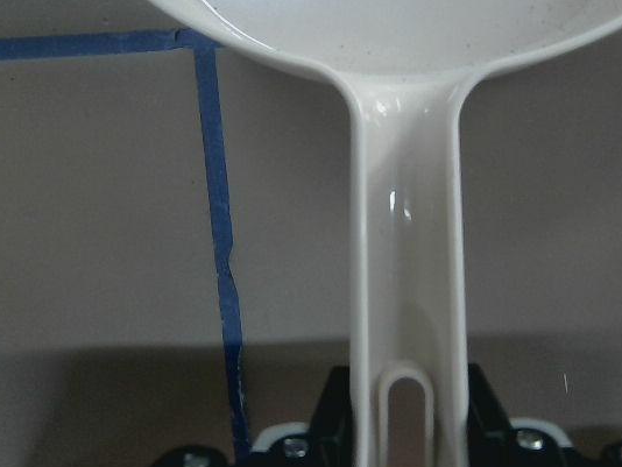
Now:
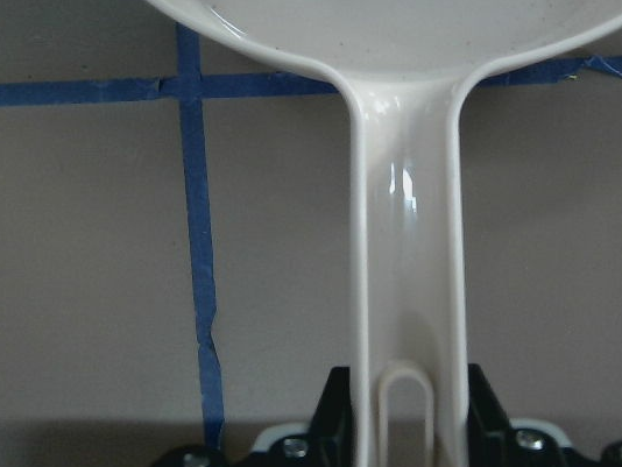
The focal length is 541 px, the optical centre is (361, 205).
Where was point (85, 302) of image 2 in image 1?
[112, 238]
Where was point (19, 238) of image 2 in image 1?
[49, 181]
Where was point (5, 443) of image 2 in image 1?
[41, 370]
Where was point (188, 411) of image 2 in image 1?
[209, 335]
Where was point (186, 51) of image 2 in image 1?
hidden
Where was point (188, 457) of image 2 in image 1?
on the gripper
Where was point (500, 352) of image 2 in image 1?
[489, 275]
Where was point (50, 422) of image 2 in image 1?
[83, 349]
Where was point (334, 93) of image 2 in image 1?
hidden
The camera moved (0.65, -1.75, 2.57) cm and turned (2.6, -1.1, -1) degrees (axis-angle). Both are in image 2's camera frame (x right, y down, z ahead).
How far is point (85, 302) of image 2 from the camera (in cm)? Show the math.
Match in image 1: (112, 238)
Lens distortion: small
Corrected for the turn = (112, 238) rotated by (-2.6, 1.1, 1) degrees = (123, 258)
Parallax in y = 258 - 302 = -44 px
Pixels from centre = 258 - 205 = 53 px
Depth = (focal length * move down - pixels from centre * move ahead) / parallax = (541 * (-1.75) - 53 * 2.57) / (-44) = (-946.75 - 136.21) / (-44) = -1082.96 / (-44) = 24.6 cm
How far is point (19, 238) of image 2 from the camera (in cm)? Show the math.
Match in image 1: (49, 181)
Lens distortion: small
Corrected for the turn = (49, 181) rotated by (-2.6, 1.1, 1) degrees = (63, 200)
Parallax in x = 63 - 19 = 44 px
Pixels from centre = 63 - 361 = -298 px
Depth = (focal length * move right - pixels from centre * move ahead) / parallax = (541 * 0.65 - (-298) * 2.57) / 44 = (351.65 - (-765.86)) / 44 = 1117.51 / 44 = 25.4 cm
